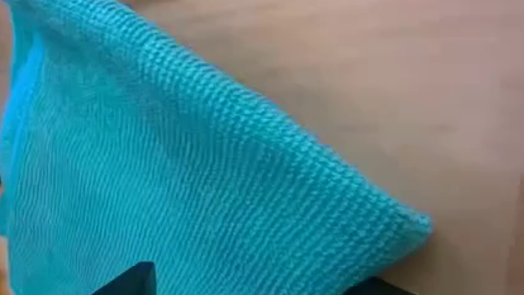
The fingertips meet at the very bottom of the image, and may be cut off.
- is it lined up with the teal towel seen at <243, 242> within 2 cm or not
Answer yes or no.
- yes
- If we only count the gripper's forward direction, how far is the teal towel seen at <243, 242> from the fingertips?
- 0.006 m
